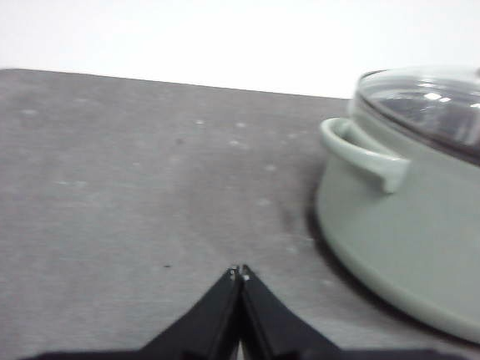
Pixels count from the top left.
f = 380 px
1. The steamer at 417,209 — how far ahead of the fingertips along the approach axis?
About 4.3 inches.
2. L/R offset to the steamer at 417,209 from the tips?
Right 4.4 inches.
